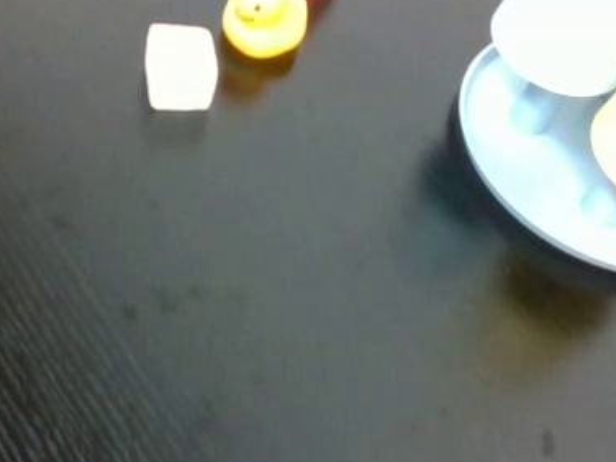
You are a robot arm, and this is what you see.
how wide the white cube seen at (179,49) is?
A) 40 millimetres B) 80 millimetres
A
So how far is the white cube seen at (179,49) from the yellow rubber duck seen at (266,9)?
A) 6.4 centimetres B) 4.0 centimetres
A
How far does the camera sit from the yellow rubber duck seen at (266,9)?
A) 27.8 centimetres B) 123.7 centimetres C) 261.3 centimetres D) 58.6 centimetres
D
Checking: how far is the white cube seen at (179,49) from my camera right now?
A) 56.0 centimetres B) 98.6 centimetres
A
